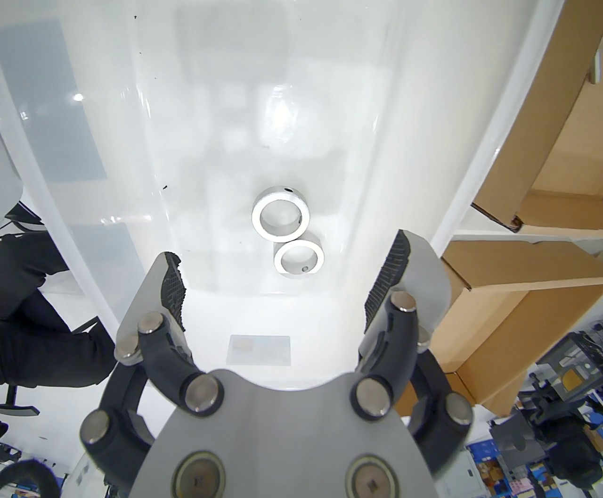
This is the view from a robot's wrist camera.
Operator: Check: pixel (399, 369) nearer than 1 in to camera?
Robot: No
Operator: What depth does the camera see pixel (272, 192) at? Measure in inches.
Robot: Around 7.3 in
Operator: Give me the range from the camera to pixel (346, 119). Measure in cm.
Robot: Around 16.6 cm
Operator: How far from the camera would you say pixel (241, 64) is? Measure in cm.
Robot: Around 14.4 cm
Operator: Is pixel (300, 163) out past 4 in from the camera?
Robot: Yes
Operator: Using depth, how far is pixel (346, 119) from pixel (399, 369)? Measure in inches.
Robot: Around 6.5 in
